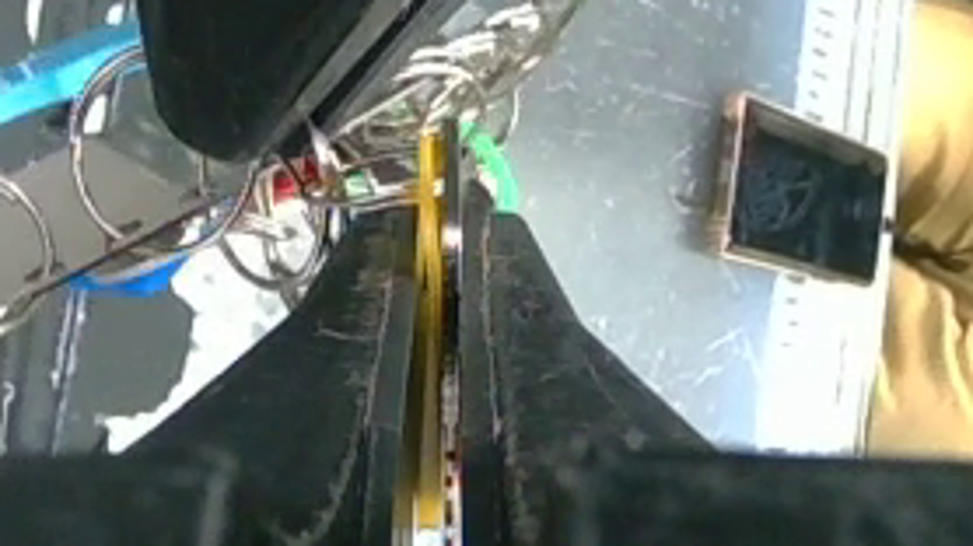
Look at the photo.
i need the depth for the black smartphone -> 689 millimetres
